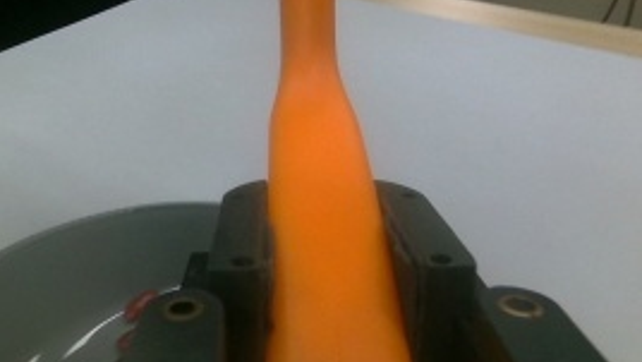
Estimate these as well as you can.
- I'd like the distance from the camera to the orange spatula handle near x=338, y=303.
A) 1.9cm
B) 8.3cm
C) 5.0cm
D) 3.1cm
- B)
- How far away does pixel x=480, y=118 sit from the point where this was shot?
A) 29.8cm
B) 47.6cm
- A)
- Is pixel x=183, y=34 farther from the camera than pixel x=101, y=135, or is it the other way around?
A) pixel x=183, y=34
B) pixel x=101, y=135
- A)
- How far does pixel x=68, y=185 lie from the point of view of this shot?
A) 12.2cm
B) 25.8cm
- B)
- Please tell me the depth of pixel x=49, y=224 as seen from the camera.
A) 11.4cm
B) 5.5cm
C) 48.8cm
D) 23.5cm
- D)
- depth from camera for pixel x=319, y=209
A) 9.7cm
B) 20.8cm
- A)
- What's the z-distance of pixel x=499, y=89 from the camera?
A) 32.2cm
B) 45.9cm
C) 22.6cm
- A)
